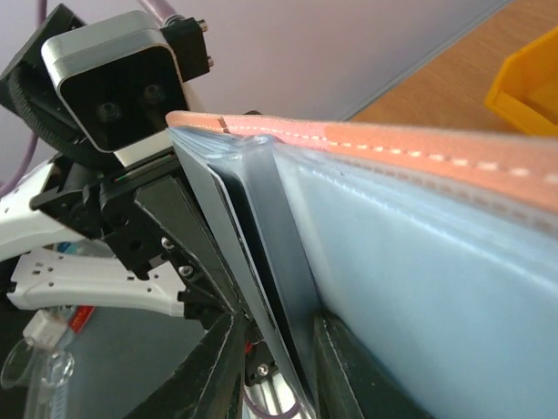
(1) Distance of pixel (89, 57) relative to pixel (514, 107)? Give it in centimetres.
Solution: approx 51.5 centimetres
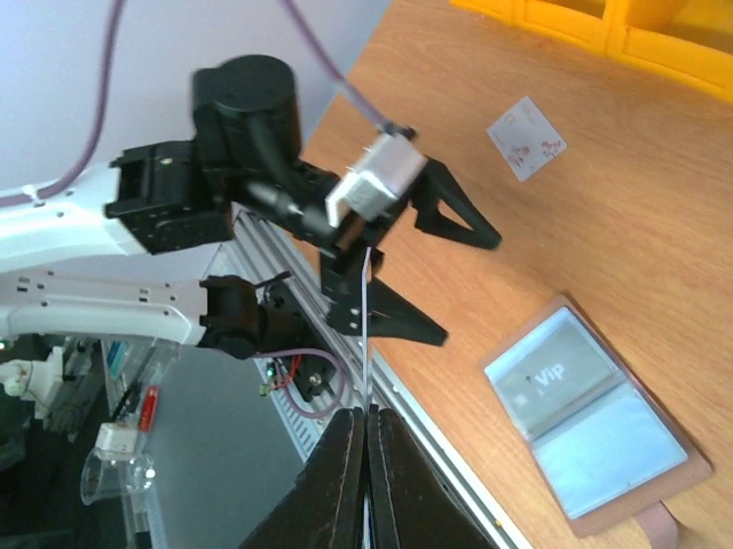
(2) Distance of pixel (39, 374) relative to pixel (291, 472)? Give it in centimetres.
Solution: approx 364.5 centimetres
